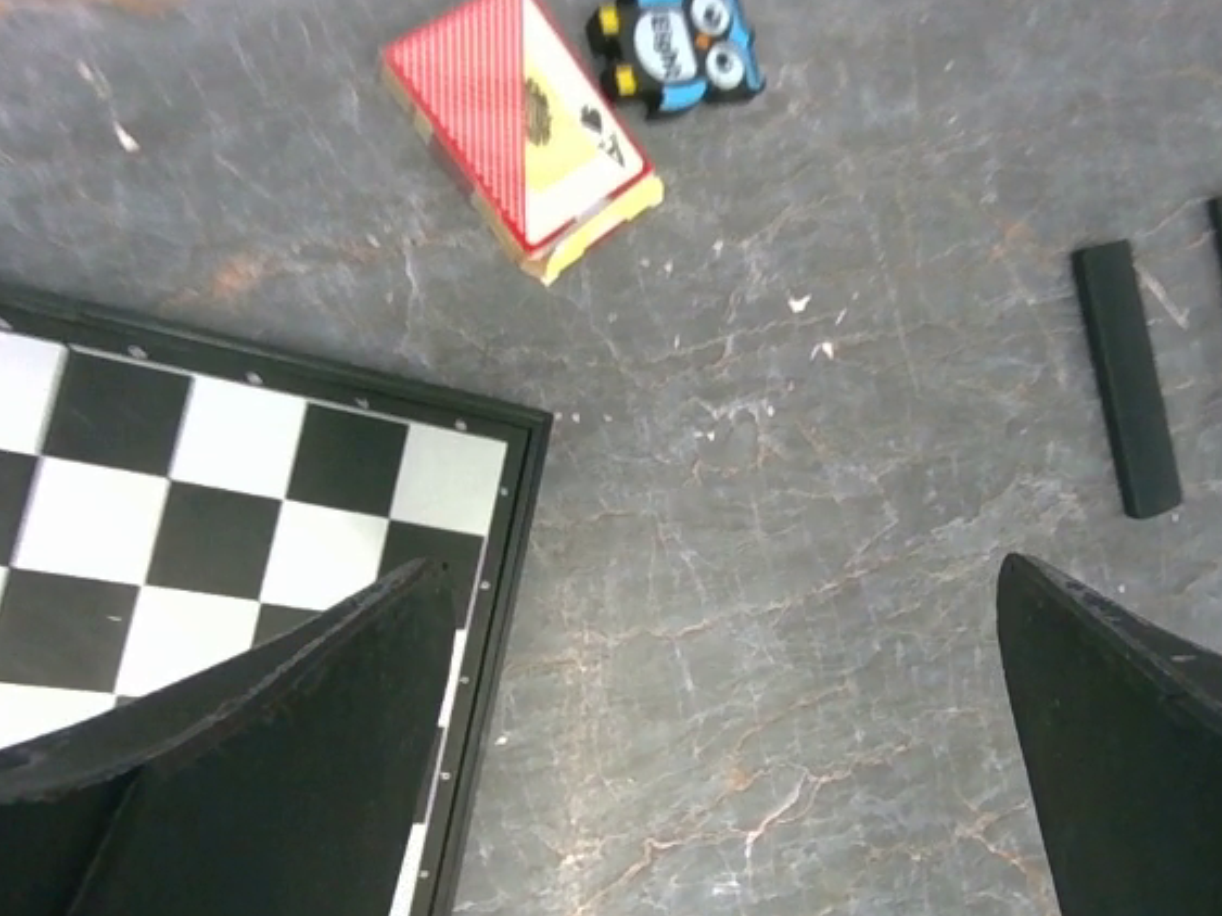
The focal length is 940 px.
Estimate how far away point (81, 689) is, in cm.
29.4
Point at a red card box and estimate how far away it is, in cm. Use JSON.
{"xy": [522, 137], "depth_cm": 35.8}
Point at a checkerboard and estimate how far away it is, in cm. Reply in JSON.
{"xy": [61, 502], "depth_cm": 29.3}
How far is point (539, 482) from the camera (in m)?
0.357
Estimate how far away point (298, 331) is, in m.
0.342
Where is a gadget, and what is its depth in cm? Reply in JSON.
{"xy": [676, 46], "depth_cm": 38.8}
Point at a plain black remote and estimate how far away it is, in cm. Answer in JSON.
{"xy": [1125, 378], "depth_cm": 50.5}
